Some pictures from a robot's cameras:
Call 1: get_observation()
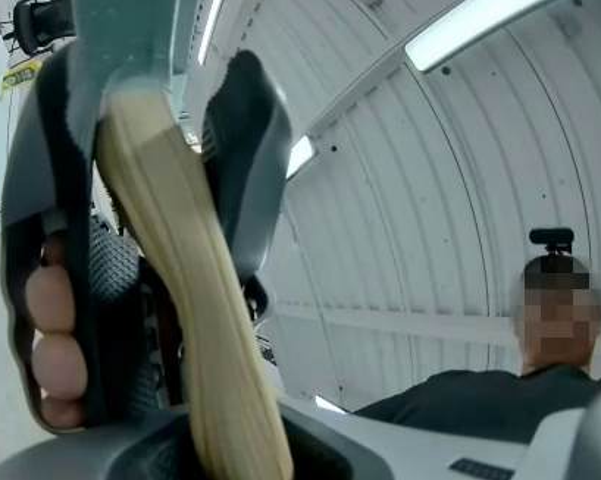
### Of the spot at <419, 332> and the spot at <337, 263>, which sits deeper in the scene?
spot at <337, 263>

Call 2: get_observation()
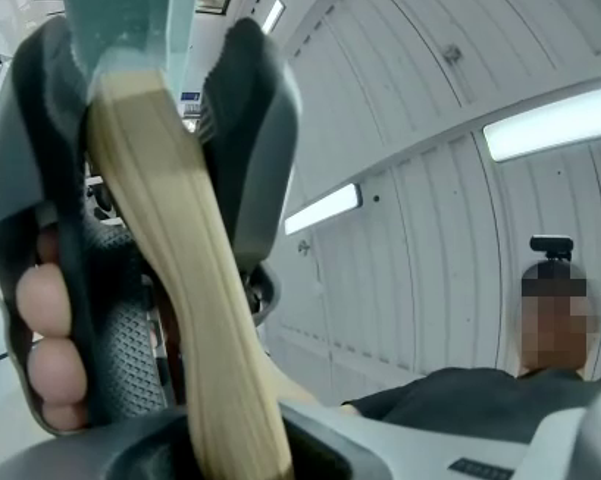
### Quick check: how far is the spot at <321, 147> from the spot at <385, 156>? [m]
0.94

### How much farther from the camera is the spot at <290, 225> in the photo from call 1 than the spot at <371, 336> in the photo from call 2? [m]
0.66

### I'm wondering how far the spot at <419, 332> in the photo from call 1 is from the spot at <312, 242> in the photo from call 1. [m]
1.48

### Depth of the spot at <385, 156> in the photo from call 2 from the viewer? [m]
1.82

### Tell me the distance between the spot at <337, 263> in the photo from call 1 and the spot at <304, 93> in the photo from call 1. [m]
1.80

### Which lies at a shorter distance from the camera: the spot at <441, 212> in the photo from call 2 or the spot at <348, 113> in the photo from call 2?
spot at <441, 212> in the photo from call 2

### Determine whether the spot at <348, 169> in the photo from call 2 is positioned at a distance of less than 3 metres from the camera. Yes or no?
yes

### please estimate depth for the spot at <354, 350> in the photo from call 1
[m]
2.50

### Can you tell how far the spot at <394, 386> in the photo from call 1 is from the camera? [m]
2.14

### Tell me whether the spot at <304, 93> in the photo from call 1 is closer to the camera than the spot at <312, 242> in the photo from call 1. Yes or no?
yes

